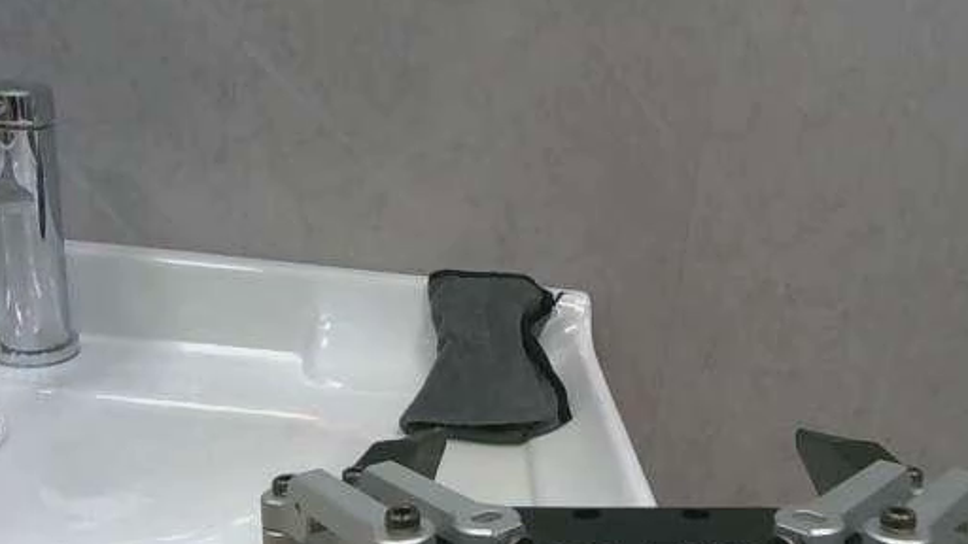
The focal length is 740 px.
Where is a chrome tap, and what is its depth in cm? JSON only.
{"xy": [34, 325], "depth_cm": 50.0}
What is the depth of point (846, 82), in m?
0.610
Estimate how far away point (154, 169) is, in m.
0.553
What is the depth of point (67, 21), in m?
0.520
